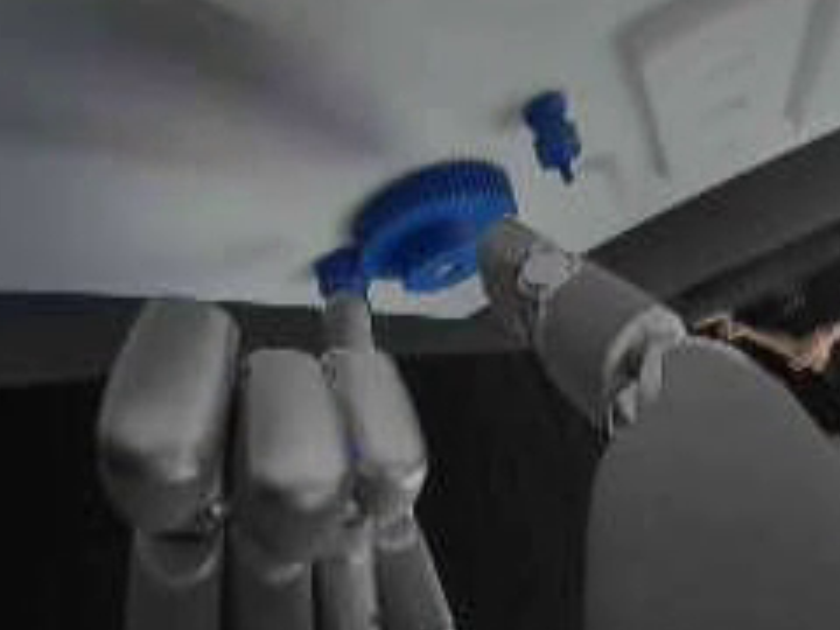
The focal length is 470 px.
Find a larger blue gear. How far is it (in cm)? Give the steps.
Pixel: (421, 232)
Opposite edges: (357, 254), (513, 202)
Size in the image = √((513 − 357)² + (254 − 202)²) = 164 px
Real size ≈ 5.6 cm
Depth = focal length × real size ÷ size in the image = 470 × 5.6 ÷ 164 = 16.0 cm
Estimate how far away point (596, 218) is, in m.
0.245
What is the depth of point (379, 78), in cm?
10.4
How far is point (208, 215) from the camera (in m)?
0.125
